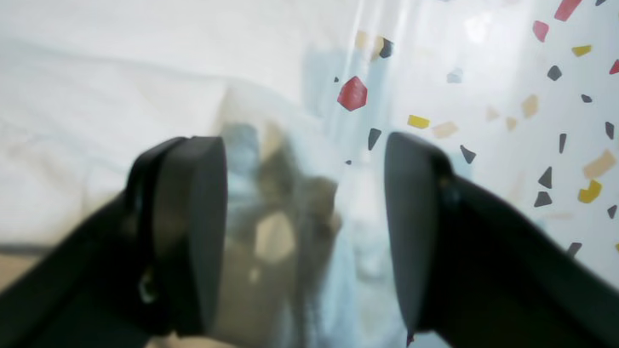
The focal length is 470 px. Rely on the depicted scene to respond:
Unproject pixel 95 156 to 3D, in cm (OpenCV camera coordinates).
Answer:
(-8.3, -0.7, 17.9)

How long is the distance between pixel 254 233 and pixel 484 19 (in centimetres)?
13.5

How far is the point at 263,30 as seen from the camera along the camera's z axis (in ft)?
0.62

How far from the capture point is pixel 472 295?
3.22 inches

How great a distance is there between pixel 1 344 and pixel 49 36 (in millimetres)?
165

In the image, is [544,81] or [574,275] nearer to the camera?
[574,275]

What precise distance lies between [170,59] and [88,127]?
0.138ft

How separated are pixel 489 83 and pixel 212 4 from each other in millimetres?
121

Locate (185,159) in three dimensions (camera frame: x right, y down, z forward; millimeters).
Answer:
(-24, -3, 89)

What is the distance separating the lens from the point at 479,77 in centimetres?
20.1

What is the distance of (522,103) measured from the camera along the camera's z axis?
0.670 ft

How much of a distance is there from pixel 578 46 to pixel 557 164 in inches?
2.11

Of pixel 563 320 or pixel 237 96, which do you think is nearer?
pixel 563 320

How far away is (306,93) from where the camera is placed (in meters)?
0.19

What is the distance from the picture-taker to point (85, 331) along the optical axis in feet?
0.23

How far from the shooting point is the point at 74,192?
0.18 metres

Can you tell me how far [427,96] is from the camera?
0.649 ft

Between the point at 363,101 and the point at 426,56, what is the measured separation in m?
0.03

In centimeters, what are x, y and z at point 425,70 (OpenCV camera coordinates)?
(4.8, -4.4, 19.7)

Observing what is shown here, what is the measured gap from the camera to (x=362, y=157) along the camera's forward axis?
192 millimetres

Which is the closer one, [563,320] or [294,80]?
[563,320]
